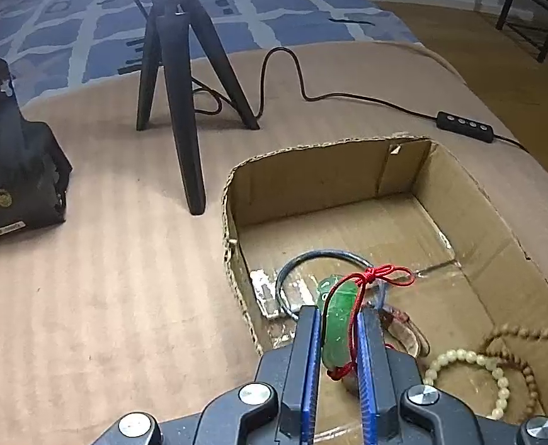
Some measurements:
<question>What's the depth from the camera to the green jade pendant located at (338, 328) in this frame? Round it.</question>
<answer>Estimated at 5 in.</answer>
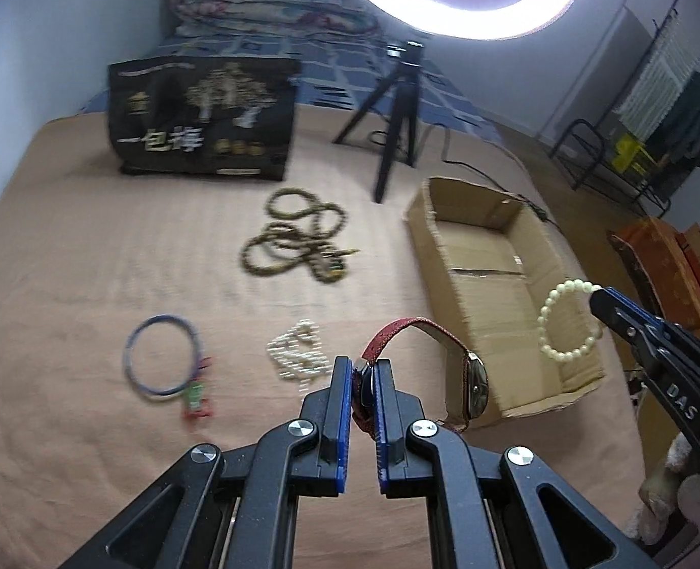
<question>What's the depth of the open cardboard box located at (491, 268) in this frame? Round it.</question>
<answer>Estimated at 14 in.</answer>
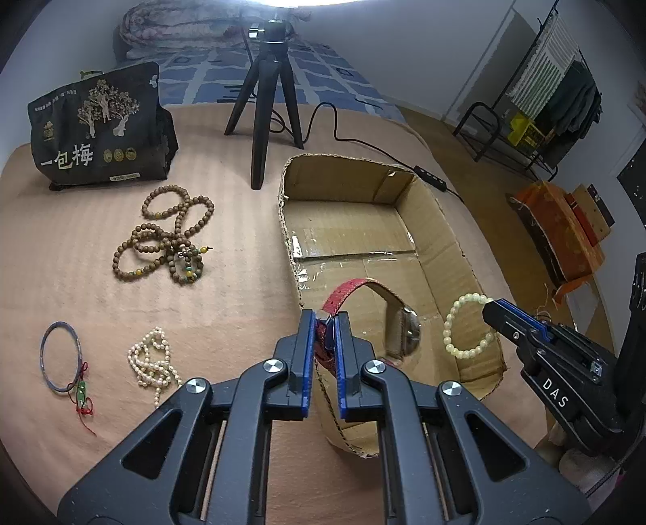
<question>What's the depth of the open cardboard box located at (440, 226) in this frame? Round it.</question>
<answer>Estimated at 10 in.</answer>
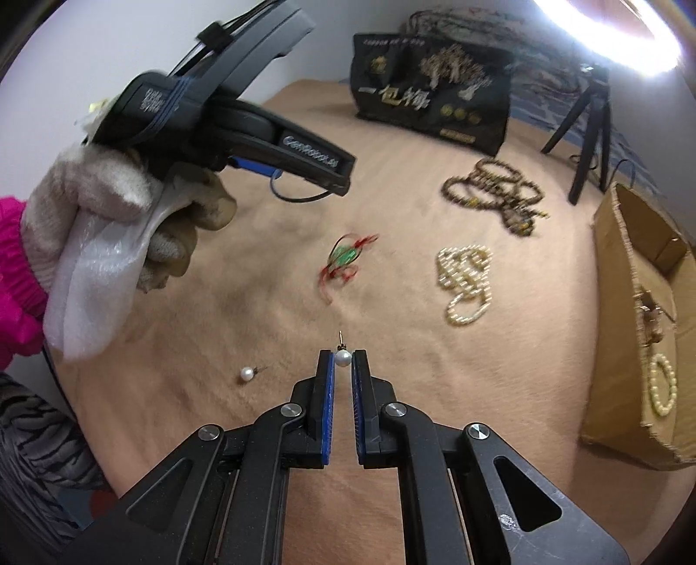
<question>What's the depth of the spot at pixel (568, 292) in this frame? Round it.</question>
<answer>Estimated at 7 in.</answer>
